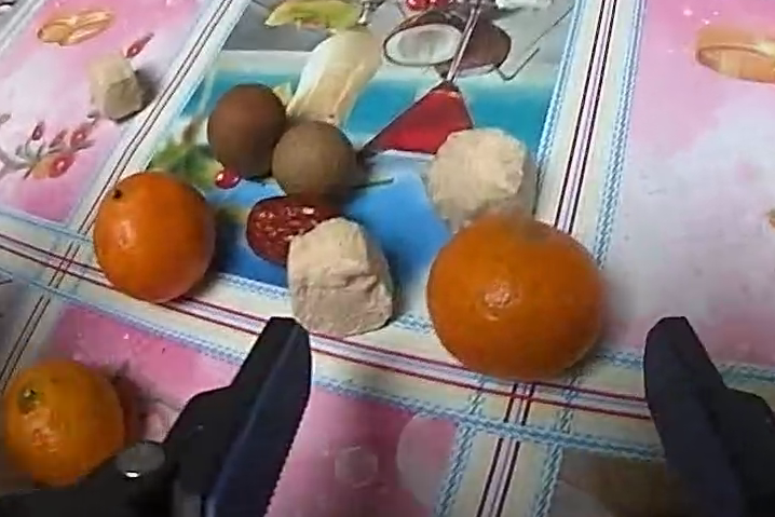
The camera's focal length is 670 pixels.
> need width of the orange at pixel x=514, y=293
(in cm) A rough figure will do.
Close to 3 centimeters.
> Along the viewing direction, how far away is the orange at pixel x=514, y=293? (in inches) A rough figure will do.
Roughly 5 inches from the viewpoint.
